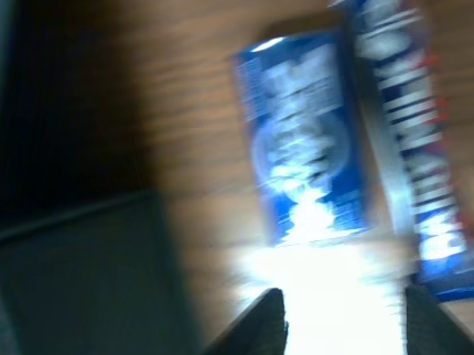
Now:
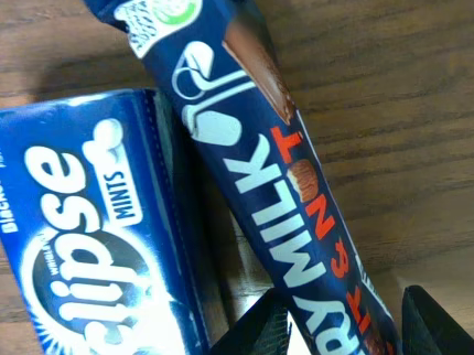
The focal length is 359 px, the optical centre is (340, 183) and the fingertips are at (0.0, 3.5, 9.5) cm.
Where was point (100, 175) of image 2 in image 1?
[316, 80]
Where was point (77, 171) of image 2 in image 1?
[303, 77]
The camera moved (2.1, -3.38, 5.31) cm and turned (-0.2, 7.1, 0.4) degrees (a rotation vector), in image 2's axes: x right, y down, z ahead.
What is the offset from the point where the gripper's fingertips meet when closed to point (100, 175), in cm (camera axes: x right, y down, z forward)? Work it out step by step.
Same point in image 1: (316, 80)
Lens distortion: small
Without the rotation = (316, 80) rotated by (0.2, -7.1, -0.4) degrees = (270, 77)
Disparity in x = 270 − 100 = 170 px
Pixels from centre = 270 − 340 = -70 px
Depth = (focal length × move right − pixels from centre × move ahead) / disparity = (359 × 2.1 − (-70) × 5.31) / 170 = (753.9 − (-371.7)) / 170 = 1125.6 / 170 = 6.6 cm
Right of the camera = (x − centre x) × depth / focal length = (100 − 340) × 6.6 / 359 = -4.4 cm
Down from the camera = (y − centre y) × depth / focal length = (175 − 183) × 6.6 / 359 = -0.1 cm
From the fingertips = (right, down, depth) − fingertips = (-4.4, -0.1, 6.6) − (0.0, 3.5, 9.5) = (-4.4, -3.6, -2.9) cm
Between the fingers? no
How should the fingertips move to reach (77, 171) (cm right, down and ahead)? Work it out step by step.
Same point in image 1: (303, 77)
Lens distortion: small
Without the rotation = (303, 77) rotated by (0.2, -7.1, -0.4) degrees = (256, 74)
Disparity in x = 256 − 77 = 179 px
Pixels from centre = 256 − 340 = -84 px
Depth = (focal length × move right − pixels from centre × move ahead) / disparity = (359 × 2.1 − (-84) × 5.31) / 179 = (753.9 − (-446.04)) / 179 = 1199.94 / 179 = 6.7 cm
Right of the camera = (x − centre x) × depth / focal length = (77 − 340) × 6.7 / 359 = -4.9 cm
Down from the camera = (y − centre y) × depth / focal length = (171 − 183) × 6.7 / 359 = -0.2 cm
From the fingertips = (right, down, depth) − fingertips = (-4.9, -0.2, 6.7) − (0.0, 3.5, 9.5) = (-4.9, -3.7, -2.8) cm
Between the fingers? no
